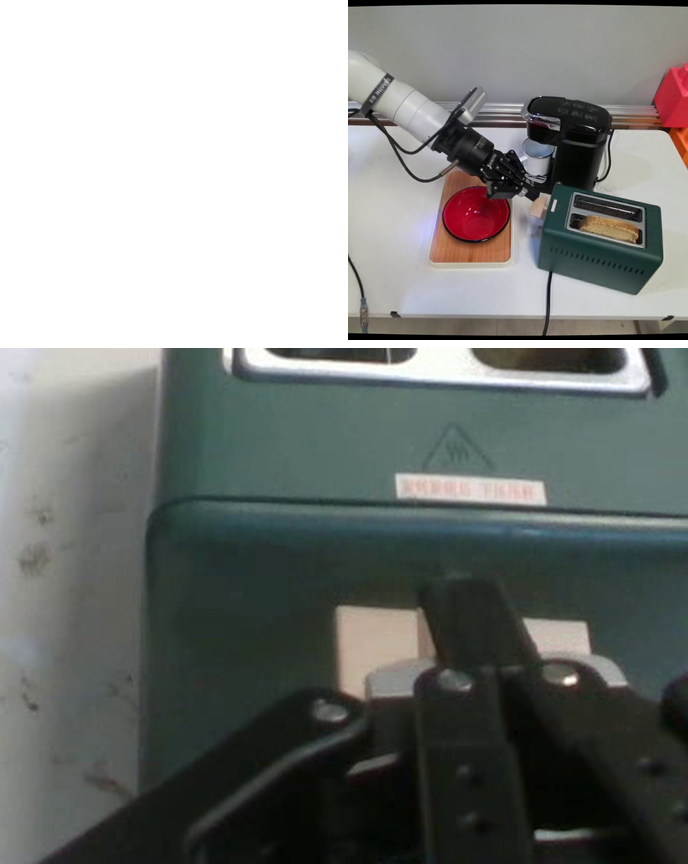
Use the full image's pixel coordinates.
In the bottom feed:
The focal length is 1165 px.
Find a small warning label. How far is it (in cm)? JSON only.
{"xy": [470, 485], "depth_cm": 23.2}
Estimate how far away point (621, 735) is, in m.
0.123
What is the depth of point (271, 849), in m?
0.128
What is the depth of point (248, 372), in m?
0.250
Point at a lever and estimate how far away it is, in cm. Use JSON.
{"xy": [381, 644], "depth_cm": 22.3}
